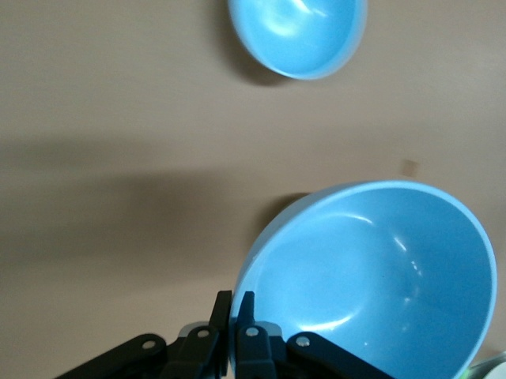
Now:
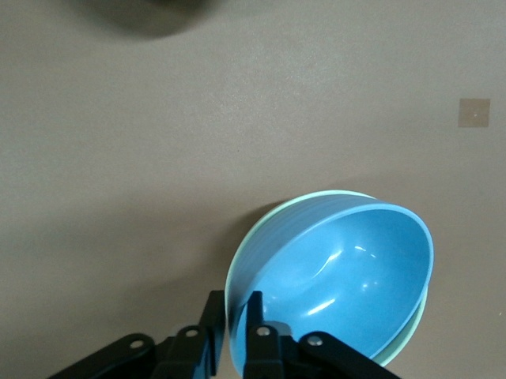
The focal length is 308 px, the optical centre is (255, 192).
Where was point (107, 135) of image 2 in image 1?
[224, 136]
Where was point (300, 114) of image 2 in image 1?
[326, 149]
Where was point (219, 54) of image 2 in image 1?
[296, 106]
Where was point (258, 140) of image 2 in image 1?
[302, 158]
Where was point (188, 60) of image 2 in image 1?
[279, 105]
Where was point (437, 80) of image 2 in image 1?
[398, 147]
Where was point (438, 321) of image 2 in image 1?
hidden
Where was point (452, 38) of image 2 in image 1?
[411, 126]
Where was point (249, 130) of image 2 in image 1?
[299, 151]
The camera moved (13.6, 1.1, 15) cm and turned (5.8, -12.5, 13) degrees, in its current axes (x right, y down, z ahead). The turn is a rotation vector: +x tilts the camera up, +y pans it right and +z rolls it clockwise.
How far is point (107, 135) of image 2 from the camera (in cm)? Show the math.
In image 1: (224, 136)
Lens distortion: small
Without the rotation = (224, 136) rotated by (-5.8, 12.5, -13) degrees = (283, 168)
Shift in x = 283 - 107 = 176 px
Pixels from centre = 283 - 255 = 28 px
Depth = (focal length * move right - pixels from centre * move ahead) / shift = (308 * 13.6 - 28 * 15) / 176 = (4188.8 - 420) / 176 = 3768.8 / 176 = 21.4 cm
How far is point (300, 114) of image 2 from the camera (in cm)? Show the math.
In image 1: (326, 149)
Lens distortion: small
Without the rotation = (326, 149) rotated by (-5.8, 12.5, -13) degrees = (391, 155)
Shift in x = 391 - 300 = 91 px
Pixels from centre = 391 - 255 = 136 px
Depth = (focal length * move right - pixels from centre * move ahead) / shift = (308 * 13.6 - 136 * 15) / 91 = (4188.8 - 2040) / 91 = 2148.8 / 91 = 23.6 cm
